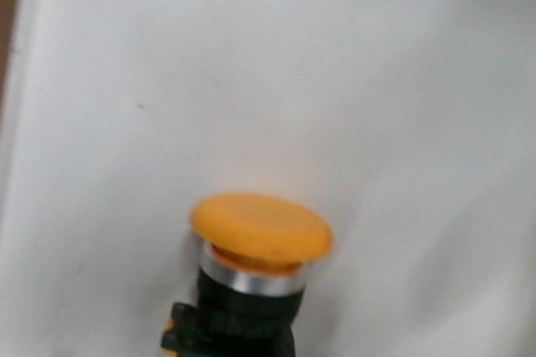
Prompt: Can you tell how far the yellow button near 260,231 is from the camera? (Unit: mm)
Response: The yellow button near 260,231 sits about 157 mm away.

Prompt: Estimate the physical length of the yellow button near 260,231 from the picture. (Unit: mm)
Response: Roughly 39 mm at its longest.

